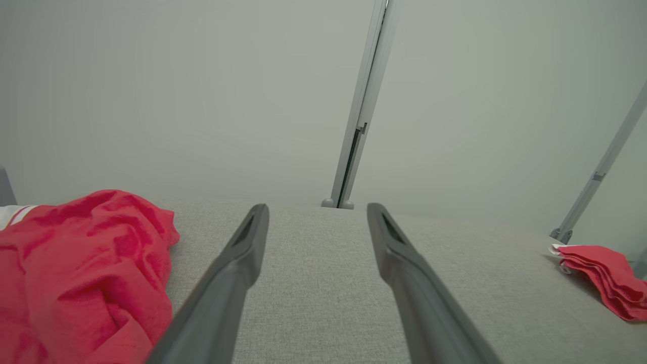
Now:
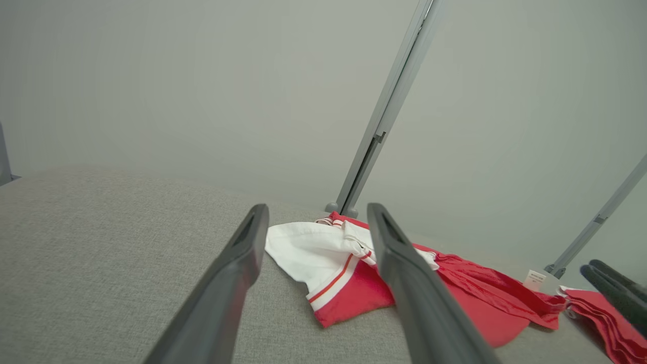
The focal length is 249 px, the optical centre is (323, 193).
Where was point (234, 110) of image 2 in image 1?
[218, 124]
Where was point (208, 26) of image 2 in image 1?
[181, 49]
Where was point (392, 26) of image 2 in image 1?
[355, 20]
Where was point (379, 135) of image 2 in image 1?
[361, 127]
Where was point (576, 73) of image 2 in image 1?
[546, 35]
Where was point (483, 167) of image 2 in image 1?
[470, 141]
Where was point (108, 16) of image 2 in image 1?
[87, 55]
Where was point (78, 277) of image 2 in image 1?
hidden
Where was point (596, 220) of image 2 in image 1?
[595, 178]
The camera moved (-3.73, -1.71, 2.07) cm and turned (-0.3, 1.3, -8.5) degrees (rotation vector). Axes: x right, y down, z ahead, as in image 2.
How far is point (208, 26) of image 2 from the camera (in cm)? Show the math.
Match in image 1: (181, 49)
Lens distortion: small
Corrected for the turn = (181, 49) rotated by (0.3, -1.3, 8.5) degrees = (196, 25)
Parallax in x = 196 - 208 = -12 px
Pixels from centre = 196 - 323 = -127 px
Depth = (focal length × move right - pixels from centre × move ahead) / parallax = (249 × (-3.73) - (-127) × 2.07) / (-12) = (-928.77 - (-262.89)) / (-12) = -665.88 / (-12) = 55.5 cm
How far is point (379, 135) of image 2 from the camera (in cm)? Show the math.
Match in image 1: (361, 127)
Lens distortion: small
Corrected for the turn = (361, 127) rotated by (0.3, -1.3, 8.5) degrees = (365, 132)
Parallax in x = 365 - 379 = -14 px
Pixels from centre = 365 - 323 = 42 px
Depth = (focal length × move right - pixels from centre × move ahead) / parallax = (249 × (-3.73) - 42 × 2.07) / (-14) = (-928.77 - 86.94) / (-14) = -1015.71 / (-14) = 72.6 cm
